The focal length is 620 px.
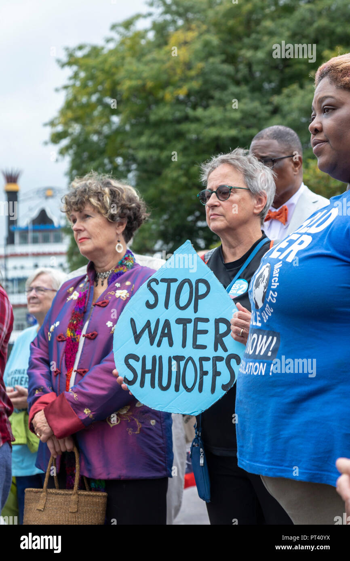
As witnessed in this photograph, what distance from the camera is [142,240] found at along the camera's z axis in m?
15.4

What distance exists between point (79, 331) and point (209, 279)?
78 centimetres

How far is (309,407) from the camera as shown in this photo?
1.75m

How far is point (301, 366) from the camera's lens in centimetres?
177

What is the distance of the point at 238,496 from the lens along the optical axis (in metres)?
2.59

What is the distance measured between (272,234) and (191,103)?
12.2m

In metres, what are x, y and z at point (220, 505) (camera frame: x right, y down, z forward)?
(0.19, 0.95, 2.62)

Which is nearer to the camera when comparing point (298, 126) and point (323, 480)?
point (323, 480)

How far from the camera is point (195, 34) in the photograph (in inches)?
599

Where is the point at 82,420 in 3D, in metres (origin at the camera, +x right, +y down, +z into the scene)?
(-0.41, 0.63, 2.78)

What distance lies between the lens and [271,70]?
15031 mm

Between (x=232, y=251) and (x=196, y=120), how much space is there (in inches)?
480

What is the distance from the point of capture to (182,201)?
15.1 m

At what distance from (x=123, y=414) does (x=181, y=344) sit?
527mm

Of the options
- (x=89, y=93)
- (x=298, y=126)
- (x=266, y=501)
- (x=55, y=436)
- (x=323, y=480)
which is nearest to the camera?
(x=323, y=480)

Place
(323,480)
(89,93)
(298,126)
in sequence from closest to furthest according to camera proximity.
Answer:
(323,480) → (298,126) → (89,93)

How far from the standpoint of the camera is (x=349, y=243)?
175cm

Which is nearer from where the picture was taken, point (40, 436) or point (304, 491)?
point (304, 491)

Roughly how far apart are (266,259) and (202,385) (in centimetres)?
73

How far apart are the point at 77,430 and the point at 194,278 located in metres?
0.87

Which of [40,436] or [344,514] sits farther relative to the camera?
[40,436]

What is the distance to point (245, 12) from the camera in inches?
618

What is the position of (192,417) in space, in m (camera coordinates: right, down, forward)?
(0.10, 0.80, 3.62)
